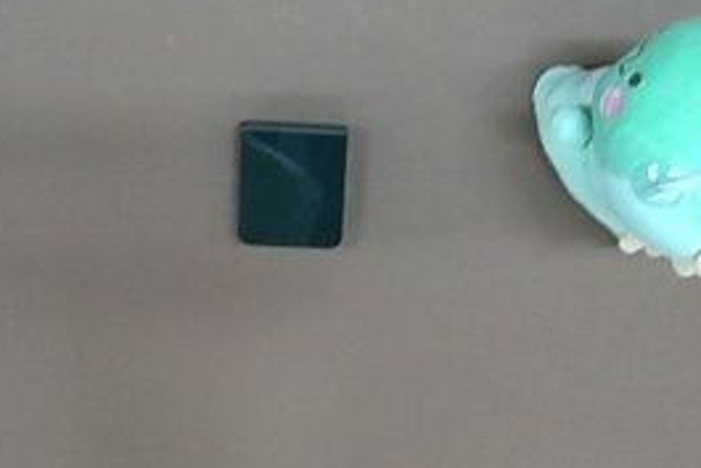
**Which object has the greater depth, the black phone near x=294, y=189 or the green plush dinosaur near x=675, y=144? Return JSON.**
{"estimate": "black phone"}

